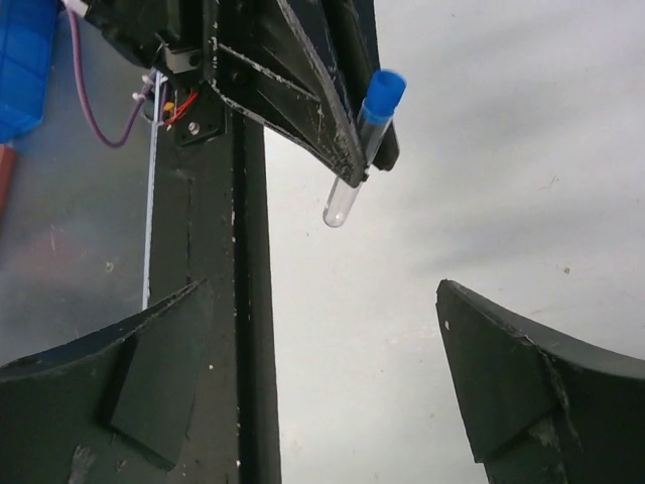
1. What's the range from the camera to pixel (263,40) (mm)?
165 mm.
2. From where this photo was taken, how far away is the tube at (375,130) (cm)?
It's about 15.6 cm away.
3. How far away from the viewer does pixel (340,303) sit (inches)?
Somewhere near 13.8 in.
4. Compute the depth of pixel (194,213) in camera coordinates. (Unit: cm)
Looks like 44.7 cm.
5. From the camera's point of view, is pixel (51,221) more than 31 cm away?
Yes.
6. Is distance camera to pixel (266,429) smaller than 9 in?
No.
